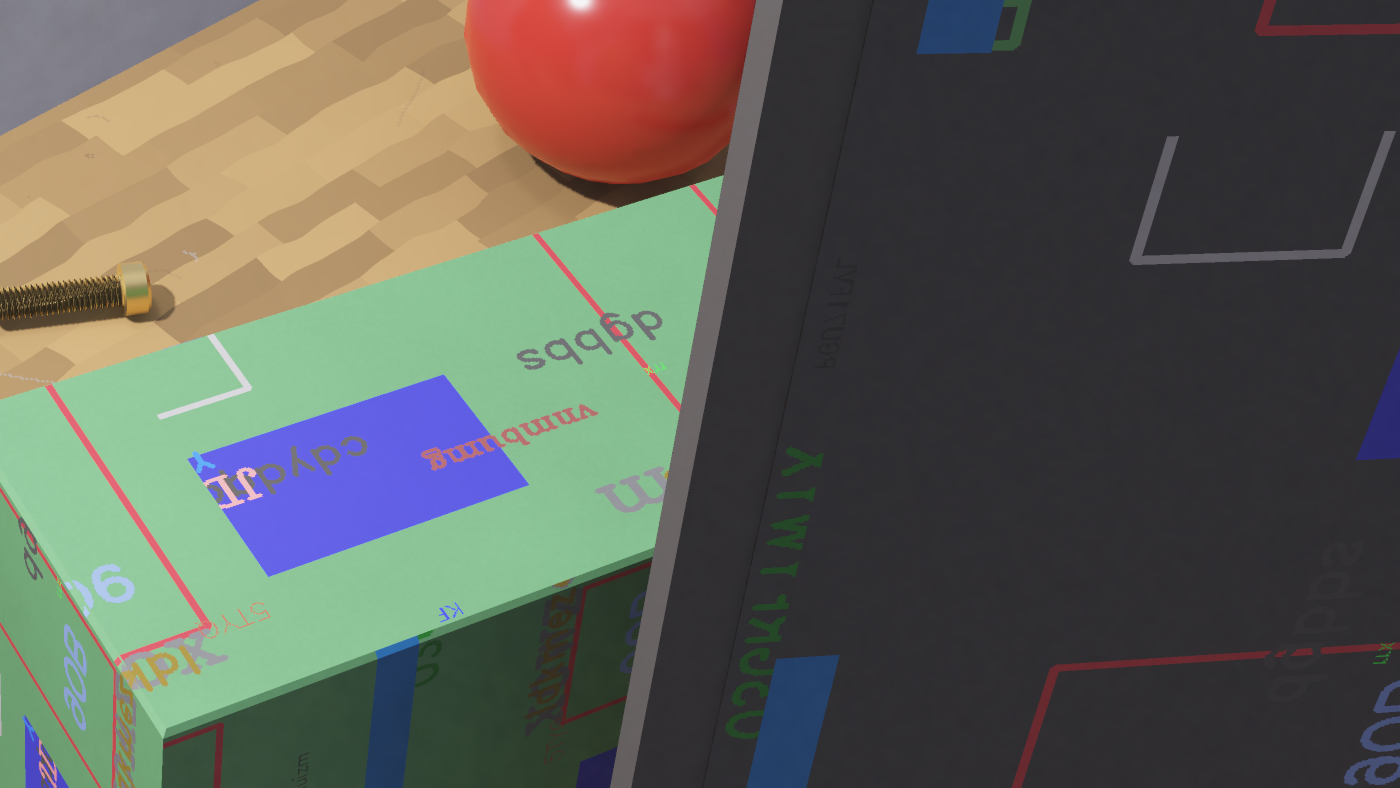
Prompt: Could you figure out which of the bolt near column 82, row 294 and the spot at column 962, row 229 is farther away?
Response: the bolt near column 82, row 294

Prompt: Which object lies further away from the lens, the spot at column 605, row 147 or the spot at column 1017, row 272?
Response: the spot at column 605, row 147

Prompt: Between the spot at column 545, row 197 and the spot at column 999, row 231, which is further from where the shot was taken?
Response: the spot at column 545, row 197

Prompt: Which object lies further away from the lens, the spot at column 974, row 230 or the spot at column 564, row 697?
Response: the spot at column 564, row 697

